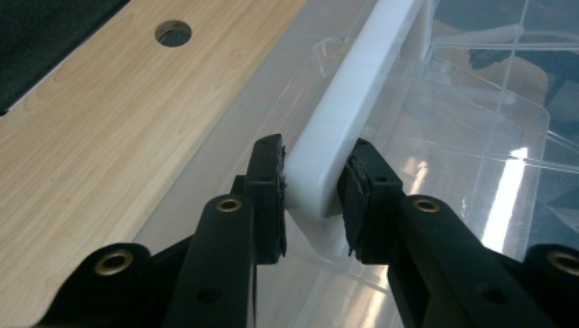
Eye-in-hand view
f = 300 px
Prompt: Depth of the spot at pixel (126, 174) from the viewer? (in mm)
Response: That's 332 mm.

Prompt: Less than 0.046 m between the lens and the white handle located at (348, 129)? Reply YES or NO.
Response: NO.

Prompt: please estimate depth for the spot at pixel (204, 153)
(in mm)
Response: Somewhere near 351 mm.

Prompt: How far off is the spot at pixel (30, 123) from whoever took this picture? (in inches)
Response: The camera is 13.4 in from the spot at pixel (30, 123).

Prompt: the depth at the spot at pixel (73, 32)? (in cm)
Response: Estimated at 117.9 cm.

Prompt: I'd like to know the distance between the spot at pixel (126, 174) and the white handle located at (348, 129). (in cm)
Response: It comes to 30.9 cm.

